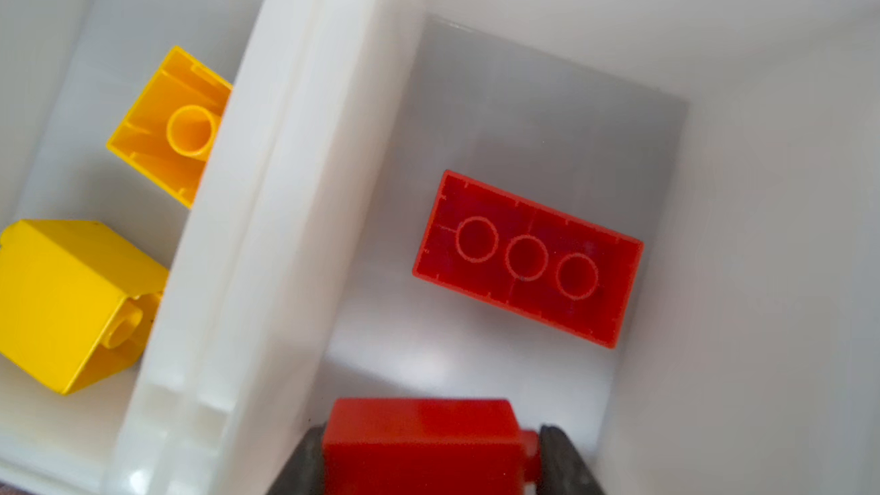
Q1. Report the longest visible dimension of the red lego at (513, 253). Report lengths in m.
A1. 0.064 m

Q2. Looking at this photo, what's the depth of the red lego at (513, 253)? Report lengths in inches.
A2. 5.5 in

